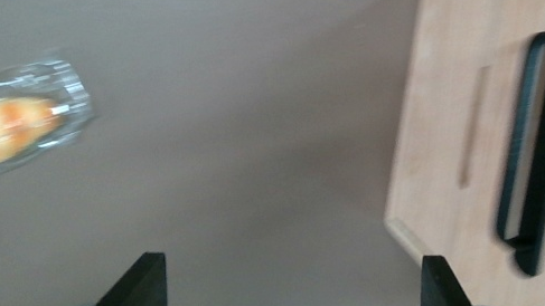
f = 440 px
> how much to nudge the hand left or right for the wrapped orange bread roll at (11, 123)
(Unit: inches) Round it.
11 in to the left
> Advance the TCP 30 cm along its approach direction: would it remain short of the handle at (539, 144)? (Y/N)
N
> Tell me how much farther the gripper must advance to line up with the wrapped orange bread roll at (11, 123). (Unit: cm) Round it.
24 cm
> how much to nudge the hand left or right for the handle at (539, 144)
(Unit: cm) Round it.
17 cm to the right
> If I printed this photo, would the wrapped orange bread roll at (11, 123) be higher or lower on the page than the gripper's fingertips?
higher
